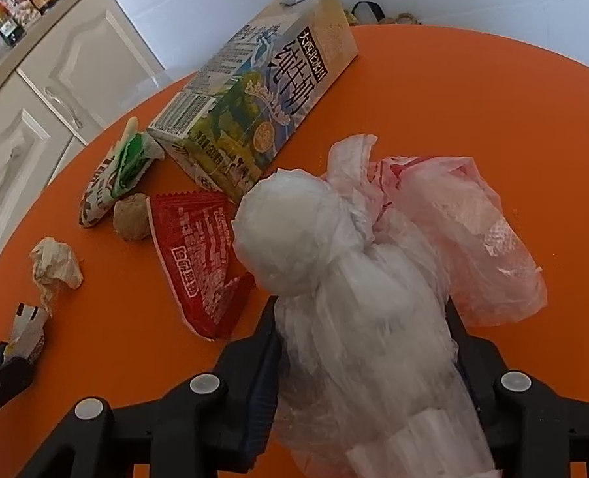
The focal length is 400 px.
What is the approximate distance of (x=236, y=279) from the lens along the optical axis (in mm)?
165

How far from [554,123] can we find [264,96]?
137 mm

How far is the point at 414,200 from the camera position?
104 mm

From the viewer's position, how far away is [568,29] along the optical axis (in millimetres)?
821

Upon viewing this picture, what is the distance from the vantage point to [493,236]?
0.10 m

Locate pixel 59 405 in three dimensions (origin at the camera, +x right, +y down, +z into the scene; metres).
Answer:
(-0.136, 0.095, 0.186)

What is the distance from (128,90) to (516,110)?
110.0 cm

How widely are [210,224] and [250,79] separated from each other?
7.0 centimetres

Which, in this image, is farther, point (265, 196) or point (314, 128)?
point (314, 128)

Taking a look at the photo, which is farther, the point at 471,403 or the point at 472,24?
the point at 472,24

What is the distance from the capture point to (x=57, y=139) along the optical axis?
808 mm

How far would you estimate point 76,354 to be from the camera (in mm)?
198

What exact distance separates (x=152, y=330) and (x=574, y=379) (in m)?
0.18

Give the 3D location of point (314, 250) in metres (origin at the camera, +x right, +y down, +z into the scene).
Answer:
(0.004, 0.002, 0.089)

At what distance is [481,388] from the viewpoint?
2.88 inches

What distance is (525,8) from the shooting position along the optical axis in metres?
0.81

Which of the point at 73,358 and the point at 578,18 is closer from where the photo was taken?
the point at 73,358

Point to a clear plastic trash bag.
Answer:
(365, 315)
